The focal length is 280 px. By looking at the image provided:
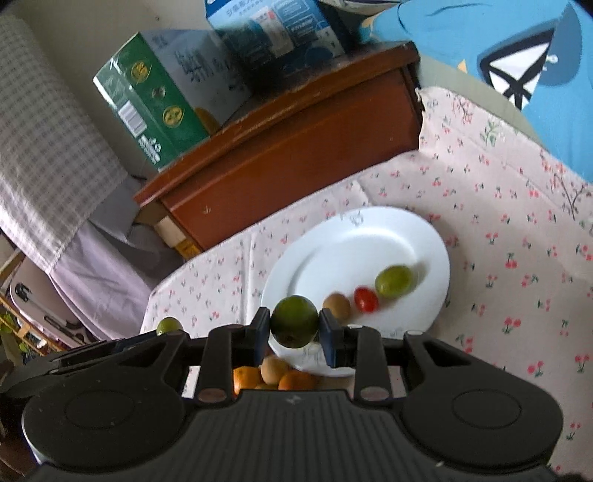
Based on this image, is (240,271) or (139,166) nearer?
(240,271)

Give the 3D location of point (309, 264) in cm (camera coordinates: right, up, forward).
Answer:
(1.9, -1.8, 32.6)

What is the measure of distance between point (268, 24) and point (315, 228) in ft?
1.441

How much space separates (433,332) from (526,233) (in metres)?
0.141

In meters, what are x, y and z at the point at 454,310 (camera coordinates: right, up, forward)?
(0.137, -0.052, 0.201)

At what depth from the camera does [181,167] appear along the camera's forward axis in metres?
0.369

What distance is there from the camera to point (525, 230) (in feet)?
0.659

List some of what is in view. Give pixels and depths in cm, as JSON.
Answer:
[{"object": "plate", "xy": [348, 241], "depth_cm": 31.9}]

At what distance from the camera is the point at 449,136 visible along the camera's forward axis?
0.963 ft

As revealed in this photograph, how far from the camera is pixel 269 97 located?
361 mm

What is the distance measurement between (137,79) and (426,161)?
423mm

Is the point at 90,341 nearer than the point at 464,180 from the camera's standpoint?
No

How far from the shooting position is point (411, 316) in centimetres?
21.1

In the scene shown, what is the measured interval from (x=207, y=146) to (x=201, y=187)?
0.078m

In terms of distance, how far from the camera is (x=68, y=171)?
0.462 m

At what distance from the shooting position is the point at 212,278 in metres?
0.421

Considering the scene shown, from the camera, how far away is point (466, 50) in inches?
6.83

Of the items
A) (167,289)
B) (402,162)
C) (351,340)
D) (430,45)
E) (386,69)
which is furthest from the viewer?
(167,289)
